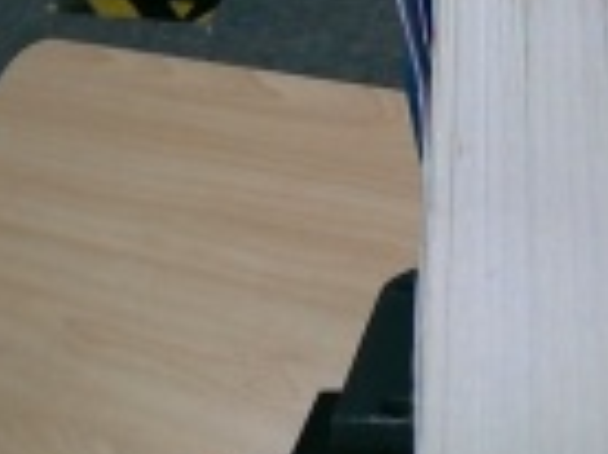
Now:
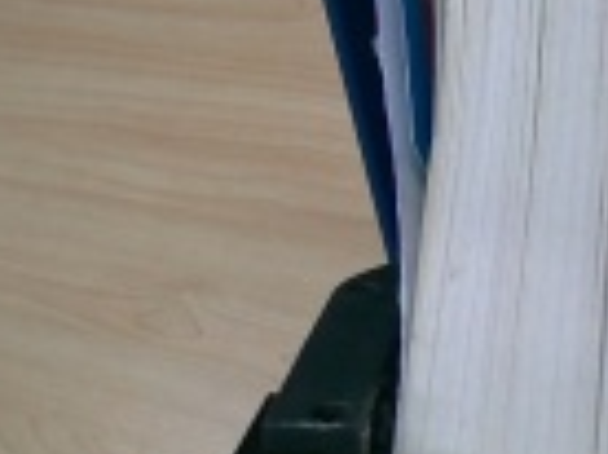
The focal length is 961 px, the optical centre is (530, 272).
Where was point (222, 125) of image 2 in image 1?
[315, 218]
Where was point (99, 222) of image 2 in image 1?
[214, 298]
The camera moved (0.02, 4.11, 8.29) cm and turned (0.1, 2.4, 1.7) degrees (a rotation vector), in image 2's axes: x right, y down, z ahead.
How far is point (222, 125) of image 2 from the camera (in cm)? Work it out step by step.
Match in image 1: (315, 218)
Lens distortion: small
Corrected for the turn = (315, 218) rotated by (-0.1, -2.4, -1.7) degrees = (271, 226)
Shift in y = 226 - 125 = 101 px
Pixels from centre = 226 - 272 = -46 px
Depth = (focal length × move down - pixels from centre × move ahead) / shift = (961 × 4.11 - (-46) × 8.29) / 101 = (3949.71 - (-381.34)) / 101 = 4331.05 / 101 = 42.9 cm
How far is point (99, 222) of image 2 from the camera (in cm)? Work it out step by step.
Match in image 1: (214, 298)
Lens distortion: small
Corrected for the turn = (214, 298) rotated by (-0.1, -2.4, -1.7) degrees = (170, 310)
Shift in y = 310 - 222 = 88 px
Pixels from centre = 310 - 272 = 38 px
Depth = (focal length × move down - pixels from centre × move ahead) / shift = (961 × 4.11 - 38 × 8.29) / 88 = (3949.71 - 315.02) / 88 = 3634.69 / 88 = 41.3 cm
